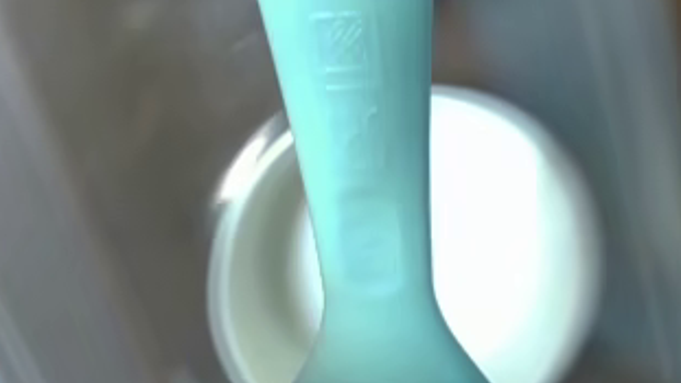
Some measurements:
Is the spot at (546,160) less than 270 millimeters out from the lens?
yes
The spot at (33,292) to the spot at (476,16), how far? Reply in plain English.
roughly 194 millimeters
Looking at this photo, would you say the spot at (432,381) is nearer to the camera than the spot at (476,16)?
yes
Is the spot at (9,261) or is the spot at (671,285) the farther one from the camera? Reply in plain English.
The spot at (671,285) is further.
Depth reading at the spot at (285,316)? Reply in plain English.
I'd estimate 239 millimeters.
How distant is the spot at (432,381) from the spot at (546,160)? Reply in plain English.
They're about 143 millimeters apart.
